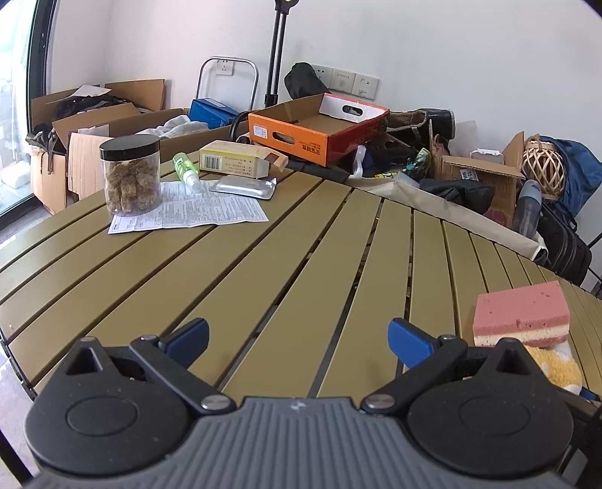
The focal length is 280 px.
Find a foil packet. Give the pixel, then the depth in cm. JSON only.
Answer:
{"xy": [245, 186], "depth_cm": 41.8}

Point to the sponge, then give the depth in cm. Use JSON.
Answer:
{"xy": [520, 314], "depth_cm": 19.2}

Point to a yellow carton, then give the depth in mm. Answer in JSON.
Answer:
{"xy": [236, 160], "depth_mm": 448}

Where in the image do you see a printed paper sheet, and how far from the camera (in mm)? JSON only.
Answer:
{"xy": [192, 212], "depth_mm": 346}

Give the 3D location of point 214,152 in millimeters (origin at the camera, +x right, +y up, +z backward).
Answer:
(-146, 168, -446)

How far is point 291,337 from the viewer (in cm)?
21.6

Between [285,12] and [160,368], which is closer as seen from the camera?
[160,368]

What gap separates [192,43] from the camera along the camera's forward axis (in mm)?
944

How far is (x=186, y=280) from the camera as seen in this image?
0.25 metres

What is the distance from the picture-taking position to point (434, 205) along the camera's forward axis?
1.614 ft

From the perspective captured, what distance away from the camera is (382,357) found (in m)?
0.21

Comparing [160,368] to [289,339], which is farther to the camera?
[289,339]

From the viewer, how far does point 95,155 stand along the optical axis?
0.61m

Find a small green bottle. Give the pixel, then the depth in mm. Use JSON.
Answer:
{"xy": [184, 167], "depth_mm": 408}

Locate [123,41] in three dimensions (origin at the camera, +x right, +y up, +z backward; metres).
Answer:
(-0.985, 1.169, -0.998)

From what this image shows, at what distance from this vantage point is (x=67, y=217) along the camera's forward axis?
0.948 feet

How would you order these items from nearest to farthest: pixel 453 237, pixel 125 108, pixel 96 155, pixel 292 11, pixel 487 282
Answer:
pixel 487 282 < pixel 453 237 < pixel 96 155 < pixel 292 11 < pixel 125 108

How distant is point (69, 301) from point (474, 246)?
558 mm

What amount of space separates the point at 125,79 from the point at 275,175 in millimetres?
1382

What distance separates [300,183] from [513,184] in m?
0.52

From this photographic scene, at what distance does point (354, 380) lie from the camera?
190 mm

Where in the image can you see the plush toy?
[553, 370]

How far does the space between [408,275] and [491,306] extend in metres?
0.11
